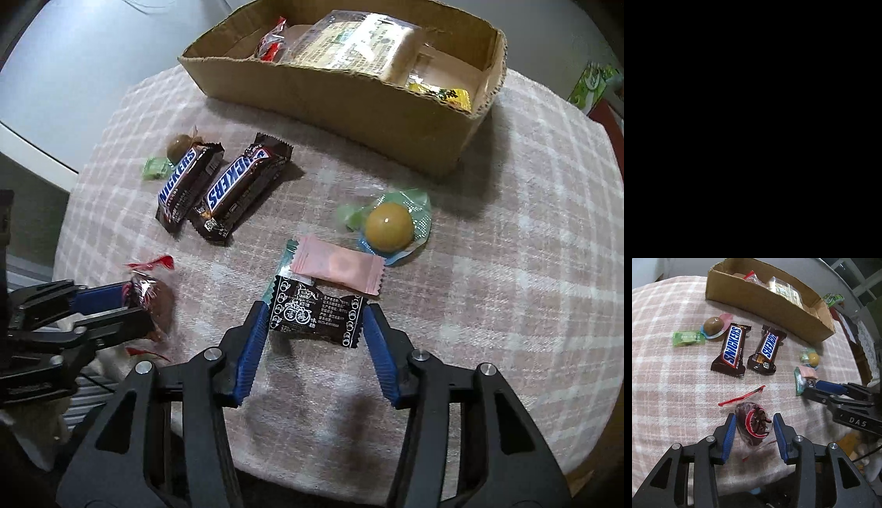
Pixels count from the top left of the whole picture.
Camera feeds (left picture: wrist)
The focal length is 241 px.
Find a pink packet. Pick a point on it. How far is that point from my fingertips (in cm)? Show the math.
Where the fingertips would meet: pixel (315, 314), depth ≈ 12.9 cm
Pink packet: pixel (339, 270), depth ≈ 12.5 cm
Forward = object depth − fingertip depth = 12.5 − 12.9 = -0.4 cm
Right of the fingertips ≈ 1.3 cm
Down from the fingertips ≈ -2.4 cm
Straight-line distance = √(forward² + right² + down²) = √((-0.4)² + 1.3² + (-2.4)²) = 2.8 cm
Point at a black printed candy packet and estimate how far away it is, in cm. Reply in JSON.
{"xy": [318, 316], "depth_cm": 11.9}
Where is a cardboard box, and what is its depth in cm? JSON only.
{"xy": [344, 97], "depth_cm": 11.1}
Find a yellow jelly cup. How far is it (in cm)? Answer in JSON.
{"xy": [390, 229], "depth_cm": 12.0}
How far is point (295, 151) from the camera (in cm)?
16.2
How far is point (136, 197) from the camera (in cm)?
19.2
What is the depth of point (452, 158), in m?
0.108
